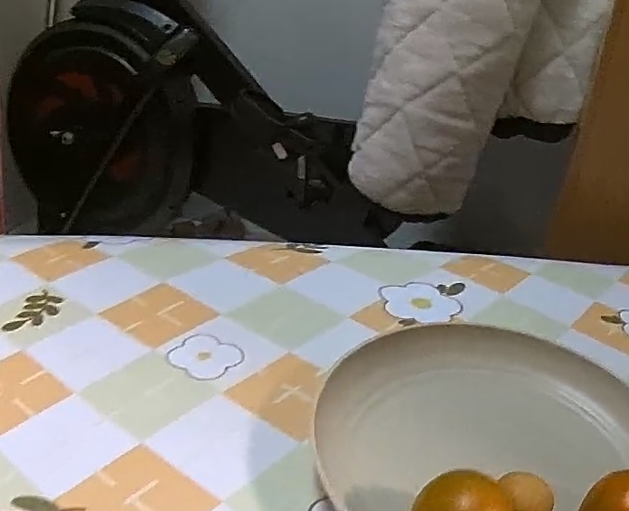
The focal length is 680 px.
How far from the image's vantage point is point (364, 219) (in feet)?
3.87

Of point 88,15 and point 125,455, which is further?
point 88,15

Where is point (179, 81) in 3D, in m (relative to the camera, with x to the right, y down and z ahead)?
(-0.243, -0.323, 1.191)

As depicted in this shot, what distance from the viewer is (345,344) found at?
41.0 centimetres

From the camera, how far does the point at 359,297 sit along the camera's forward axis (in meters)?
0.46

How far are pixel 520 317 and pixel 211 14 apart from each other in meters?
1.19

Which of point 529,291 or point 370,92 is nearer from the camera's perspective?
point 529,291

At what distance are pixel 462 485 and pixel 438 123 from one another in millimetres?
646

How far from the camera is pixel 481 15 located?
77.5cm

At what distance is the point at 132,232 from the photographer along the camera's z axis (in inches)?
53.79

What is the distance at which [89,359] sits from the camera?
37.4cm

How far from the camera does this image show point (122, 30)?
3.822 feet

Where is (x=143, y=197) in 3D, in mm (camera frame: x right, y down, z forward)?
(-338, -124, 1319)

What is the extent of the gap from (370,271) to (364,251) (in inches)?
1.28

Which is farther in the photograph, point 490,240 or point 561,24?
point 490,240

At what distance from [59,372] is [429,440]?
20.9cm

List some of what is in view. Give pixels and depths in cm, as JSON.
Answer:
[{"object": "exercise bike", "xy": [154, 99], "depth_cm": 119.6}, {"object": "white padded coat", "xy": [479, 44], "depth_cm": 78.8}, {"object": "table", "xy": [27, 433], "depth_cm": 31.5}]

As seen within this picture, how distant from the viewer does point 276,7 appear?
4.534 feet
